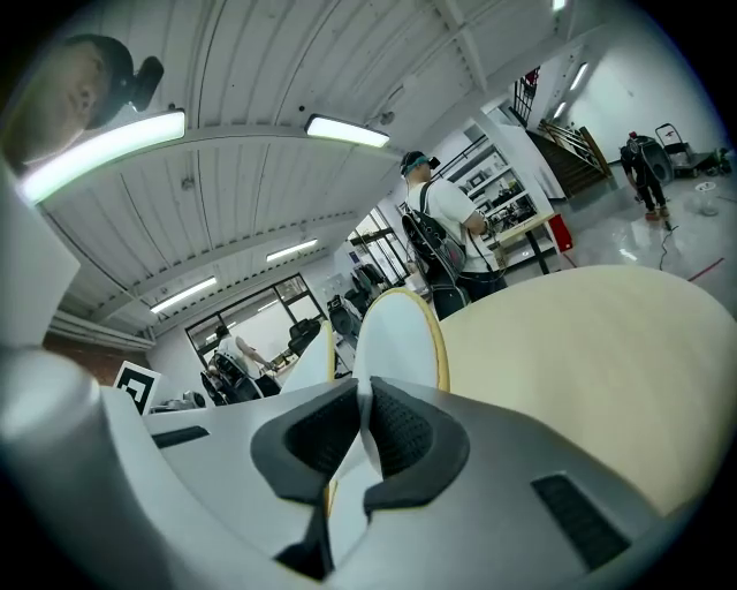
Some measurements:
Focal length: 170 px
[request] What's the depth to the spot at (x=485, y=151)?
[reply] Depth: 191 cm.
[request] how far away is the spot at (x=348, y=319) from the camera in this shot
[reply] I'd say 275 cm.
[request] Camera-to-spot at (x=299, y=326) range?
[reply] It's 223 cm away.
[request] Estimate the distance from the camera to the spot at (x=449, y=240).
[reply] Maybe 88 cm.
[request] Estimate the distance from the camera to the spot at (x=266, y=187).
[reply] 199 cm, roughly.
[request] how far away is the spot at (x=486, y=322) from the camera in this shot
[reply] Depth: 55 cm.
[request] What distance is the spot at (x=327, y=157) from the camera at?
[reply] 214 cm.
